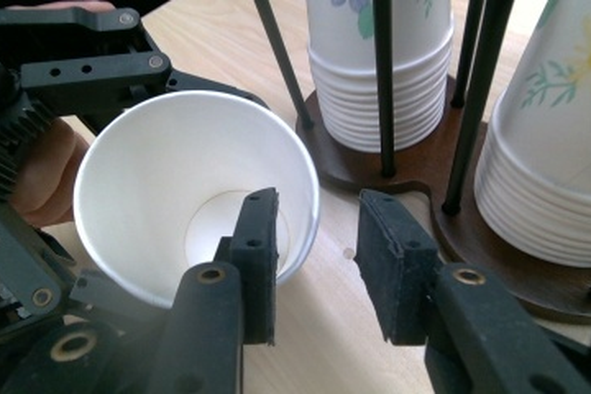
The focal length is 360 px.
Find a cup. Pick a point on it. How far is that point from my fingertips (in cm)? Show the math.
Where the fingertips would meet: at (314, 217), depth ≈ 11.2 cm
Cup: at (199, 148), depth ≈ 13.9 cm
Ahead = object depth - fingertip depth = 13.9 - 11.2 = 2.7 cm
Right of the fingertips ≈ -4.3 cm
Down from the fingertips ≈ -2.5 cm
Total distance = √(ahead² + right² + down²) = √(2.7² + (-4.3)² + (-2.5)²) = 5.7 cm
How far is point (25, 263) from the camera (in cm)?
10.0
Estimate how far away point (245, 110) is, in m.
0.120
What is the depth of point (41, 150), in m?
0.134
